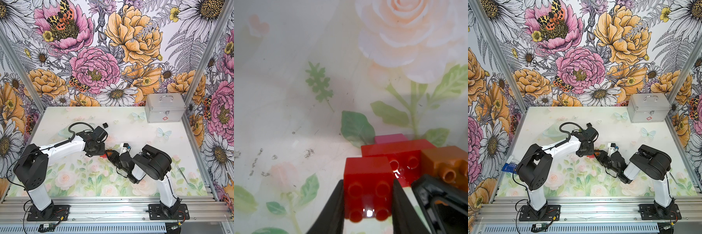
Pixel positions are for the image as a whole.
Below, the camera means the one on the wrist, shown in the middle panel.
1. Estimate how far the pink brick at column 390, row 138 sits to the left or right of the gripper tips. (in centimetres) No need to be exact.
2cm to the right.
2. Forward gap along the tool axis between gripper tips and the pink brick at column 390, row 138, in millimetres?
51mm.
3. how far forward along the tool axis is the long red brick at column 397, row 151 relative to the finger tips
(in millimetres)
24mm.
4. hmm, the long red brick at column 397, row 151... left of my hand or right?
Right.
